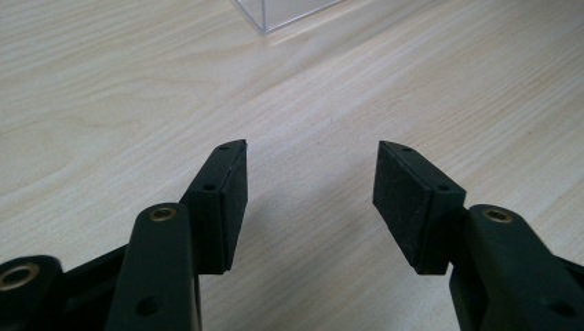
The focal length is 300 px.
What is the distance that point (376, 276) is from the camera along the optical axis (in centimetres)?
11.2

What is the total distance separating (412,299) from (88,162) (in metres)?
0.141

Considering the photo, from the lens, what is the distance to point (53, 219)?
0.379ft

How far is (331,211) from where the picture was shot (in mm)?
123

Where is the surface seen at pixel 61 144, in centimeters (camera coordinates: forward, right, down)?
(12.9, -10.1, -0.9)

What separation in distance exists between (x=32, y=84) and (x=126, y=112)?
49 millimetres

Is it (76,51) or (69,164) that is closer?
(69,164)

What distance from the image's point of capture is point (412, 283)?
110 mm

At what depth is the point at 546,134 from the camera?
0.144 m

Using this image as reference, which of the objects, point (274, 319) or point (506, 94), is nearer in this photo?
point (274, 319)

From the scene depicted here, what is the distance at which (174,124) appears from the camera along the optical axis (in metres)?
0.136

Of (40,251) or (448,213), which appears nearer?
(448,213)

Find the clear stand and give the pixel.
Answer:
(283, 11)

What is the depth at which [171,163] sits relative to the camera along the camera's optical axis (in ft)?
0.421

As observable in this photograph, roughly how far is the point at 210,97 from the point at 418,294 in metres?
0.122

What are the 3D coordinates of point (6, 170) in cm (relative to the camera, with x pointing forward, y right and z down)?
(12.3, -11.9, 0.2)

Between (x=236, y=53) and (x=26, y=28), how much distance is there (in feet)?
0.365

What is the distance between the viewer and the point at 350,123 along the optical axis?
0.464ft
